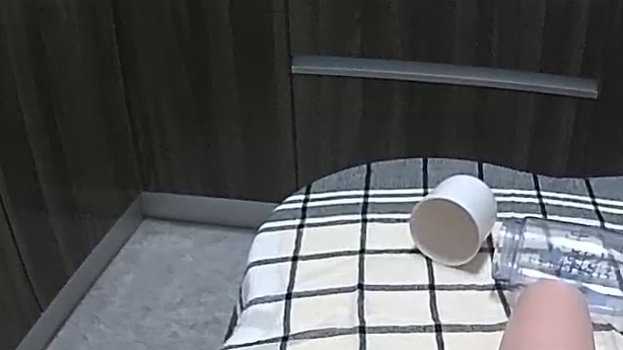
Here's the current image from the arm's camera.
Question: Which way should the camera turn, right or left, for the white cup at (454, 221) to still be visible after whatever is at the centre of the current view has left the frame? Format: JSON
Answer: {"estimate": "right"}

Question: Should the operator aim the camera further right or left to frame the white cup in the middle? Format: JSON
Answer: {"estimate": "right"}

